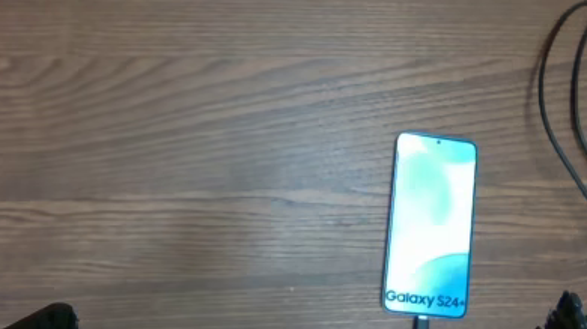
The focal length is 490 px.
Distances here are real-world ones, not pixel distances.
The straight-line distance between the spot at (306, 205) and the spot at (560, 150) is 24.0 centimeters.
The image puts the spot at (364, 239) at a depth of 42.8 centimeters.
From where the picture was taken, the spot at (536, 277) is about 43.5 centimeters away.
